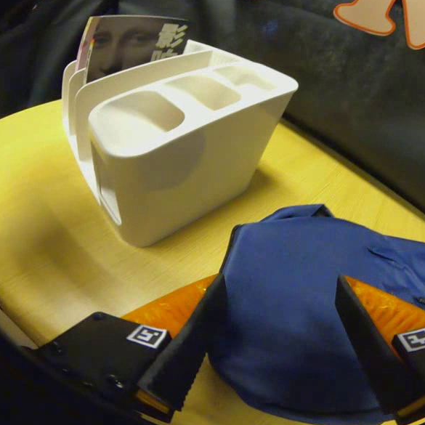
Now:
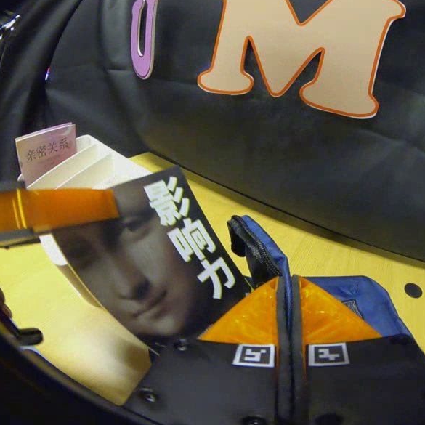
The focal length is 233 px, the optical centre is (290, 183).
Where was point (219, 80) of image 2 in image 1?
[359, 16]
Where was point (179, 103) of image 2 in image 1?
[293, 28]
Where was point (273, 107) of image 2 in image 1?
[403, 58]
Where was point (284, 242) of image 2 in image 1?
[369, 199]
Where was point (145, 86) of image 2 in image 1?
[250, 7]
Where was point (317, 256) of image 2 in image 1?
[398, 221]
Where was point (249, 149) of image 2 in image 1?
[363, 93]
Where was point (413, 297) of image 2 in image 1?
out of view
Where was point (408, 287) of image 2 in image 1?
out of view
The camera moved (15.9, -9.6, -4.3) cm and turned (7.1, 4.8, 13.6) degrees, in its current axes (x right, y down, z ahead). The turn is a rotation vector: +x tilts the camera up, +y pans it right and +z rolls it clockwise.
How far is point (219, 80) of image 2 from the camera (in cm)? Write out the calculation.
Match in image 1: (359, 16)
Lens distortion: too large to triangulate
Estimated depth ≈ 42.6 cm
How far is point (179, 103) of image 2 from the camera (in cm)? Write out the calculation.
Match in image 1: (293, 28)
Lens distortion: too large to triangulate
Estimated depth ≈ 48.9 cm
